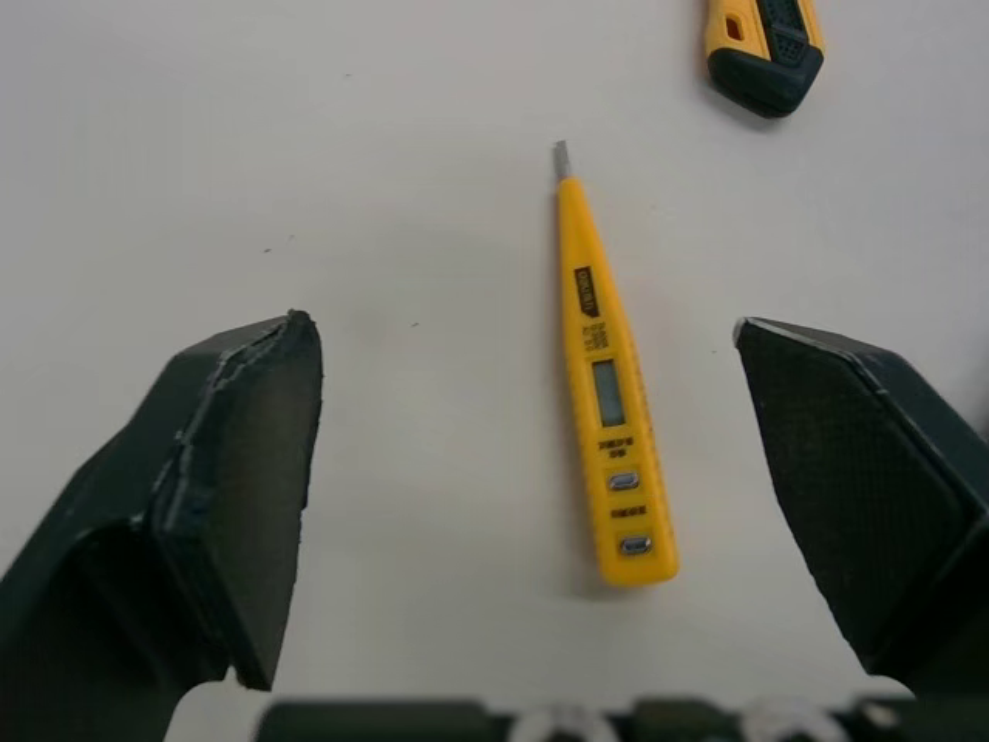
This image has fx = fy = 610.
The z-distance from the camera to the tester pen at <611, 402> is 14.2 cm.
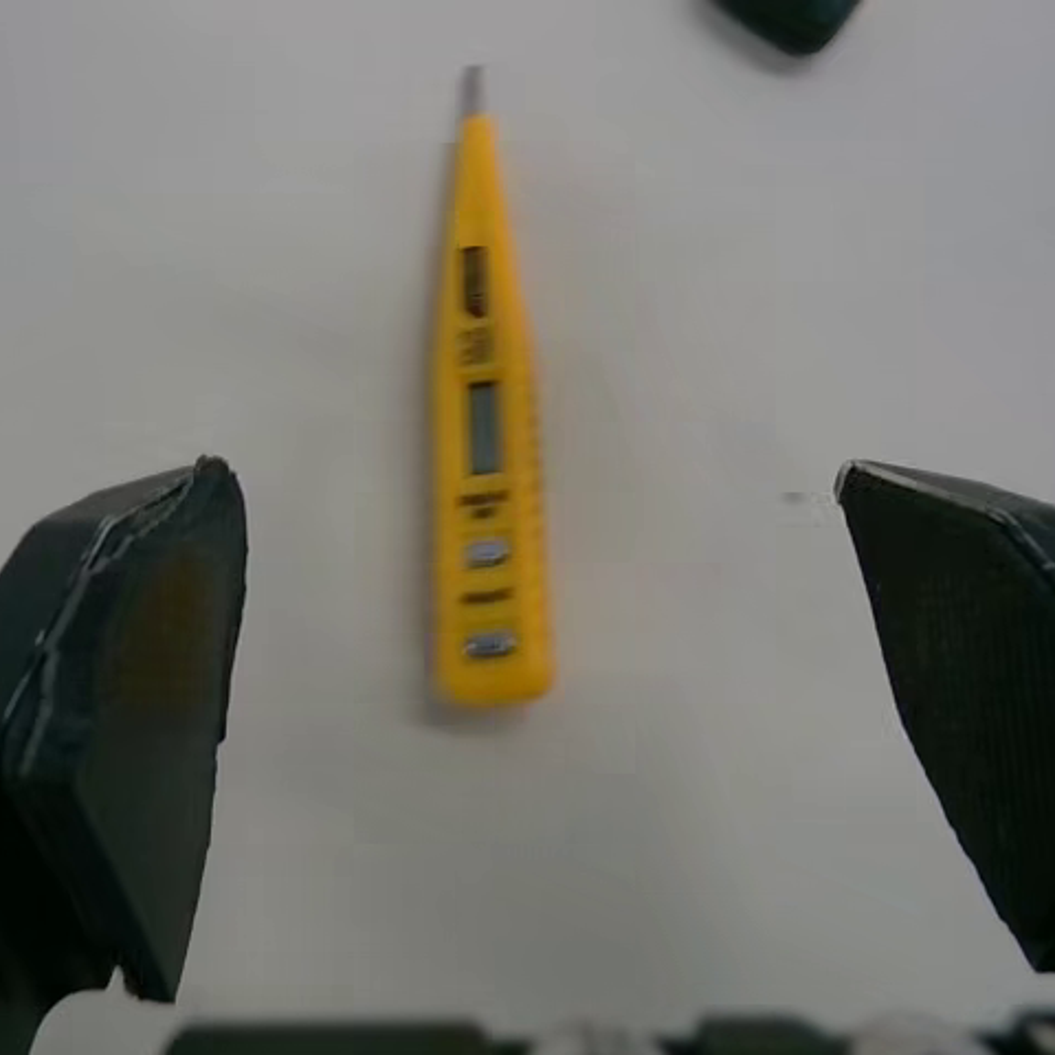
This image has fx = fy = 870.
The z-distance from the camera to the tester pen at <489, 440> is 14.1 cm.
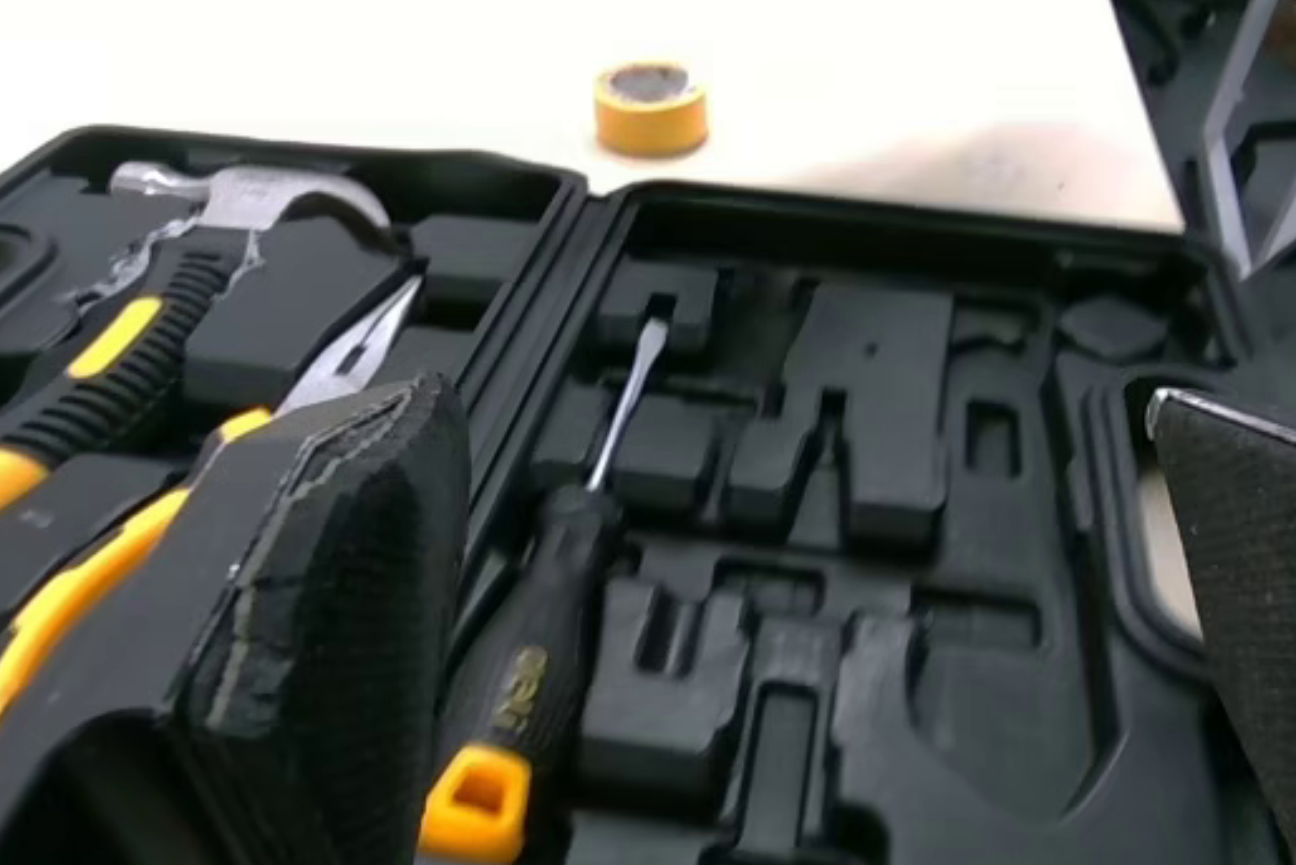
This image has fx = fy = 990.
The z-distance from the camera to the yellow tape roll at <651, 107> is 38.9 cm.
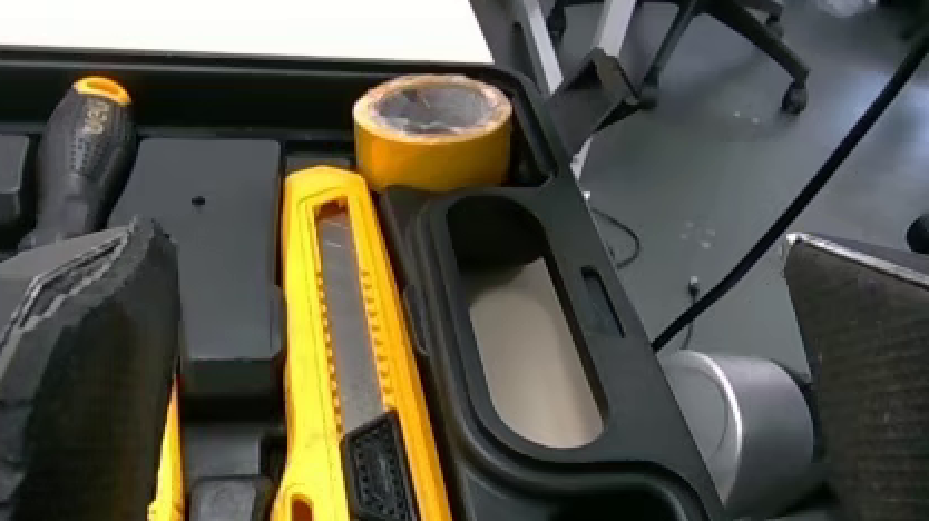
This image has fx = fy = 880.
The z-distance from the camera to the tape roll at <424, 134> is 24.8 cm.
